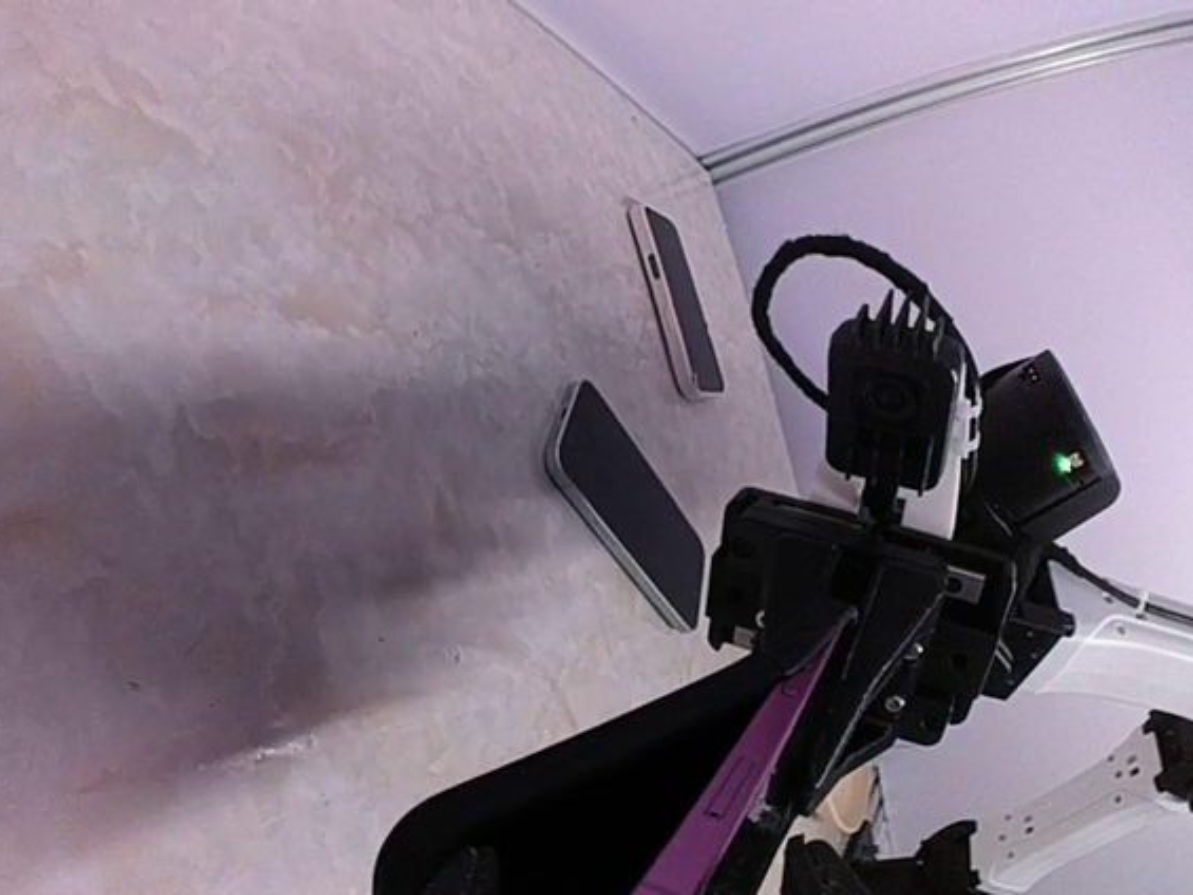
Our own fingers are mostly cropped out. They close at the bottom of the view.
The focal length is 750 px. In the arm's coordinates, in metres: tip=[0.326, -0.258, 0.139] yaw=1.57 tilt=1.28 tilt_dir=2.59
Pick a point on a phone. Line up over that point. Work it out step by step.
Phone: at (598, 469)
Going straight down, the gripper lands at: (641, 877)
Offset right in the picture ≈ 0.175 m (measured parallel to the ground, though from here the point appears left of the landing spot)
Offset up in the picture ≈ 0.196 m
Picture right, in the arm's axes = (cos(yaw), sin(yaw)) = (cos(1.57), sin(1.57)) = (0.001, 1.000)
Picture up, in the arm's axes = (-sin(yaw), cos(yaw)) = (-1.000, 0.001)
Move = offset right · picture right + offset up · picture up = 0.175 · (0.001, 1.000) + 0.196 · (-1.000, 0.001) = (-0.196, 0.175) m
Target = tip + move = (0.326, -0.258) + (-0.196, 0.175) = (0.130, -0.083) m
Length of the move = √((-0.196)² + 0.175²) = 0.263 m
Lined up before moving (within 0.02 m)? 0.263 ≥ 0.02, so no
